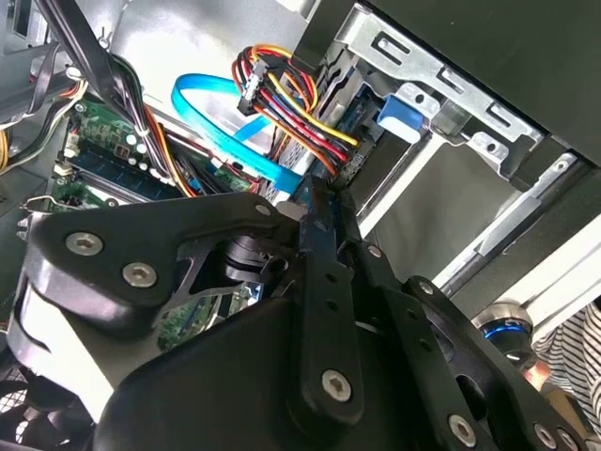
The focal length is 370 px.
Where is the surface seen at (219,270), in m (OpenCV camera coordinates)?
(-0.022, 0.013, 0.106)

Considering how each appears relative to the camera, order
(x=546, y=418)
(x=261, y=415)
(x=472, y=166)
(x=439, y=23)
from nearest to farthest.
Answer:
(x=261, y=415) → (x=546, y=418) → (x=439, y=23) → (x=472, y=166)

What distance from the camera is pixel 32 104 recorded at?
0.704ft

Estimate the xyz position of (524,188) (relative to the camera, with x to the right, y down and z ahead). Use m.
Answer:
(0.085, -0.013, 0.139)

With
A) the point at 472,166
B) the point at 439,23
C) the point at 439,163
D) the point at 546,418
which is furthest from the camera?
the point at 439,163

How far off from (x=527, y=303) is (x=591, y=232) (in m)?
0.101

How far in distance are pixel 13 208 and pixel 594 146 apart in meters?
0.363

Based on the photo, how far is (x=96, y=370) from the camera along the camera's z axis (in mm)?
62

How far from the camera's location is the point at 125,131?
0.291 m

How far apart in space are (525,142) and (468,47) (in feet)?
0.152

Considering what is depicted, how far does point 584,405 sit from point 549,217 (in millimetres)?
785

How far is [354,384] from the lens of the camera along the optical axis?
0.065m

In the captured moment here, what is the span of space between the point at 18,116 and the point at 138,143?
0.087 metres

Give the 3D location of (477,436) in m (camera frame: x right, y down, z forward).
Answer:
(0.032, 0.038, 0.066)

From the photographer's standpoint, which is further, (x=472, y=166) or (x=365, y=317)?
(x=472, y=166)

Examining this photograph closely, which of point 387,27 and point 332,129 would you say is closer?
point 387,27

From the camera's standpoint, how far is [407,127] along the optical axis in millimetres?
136

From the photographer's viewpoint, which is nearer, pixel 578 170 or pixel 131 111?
pixel 578 170

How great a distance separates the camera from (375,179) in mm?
158

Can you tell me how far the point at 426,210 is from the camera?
243 millimetres

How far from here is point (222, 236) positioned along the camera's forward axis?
0.097 metres

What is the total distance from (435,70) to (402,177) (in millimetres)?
47

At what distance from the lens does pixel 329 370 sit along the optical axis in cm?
6.6
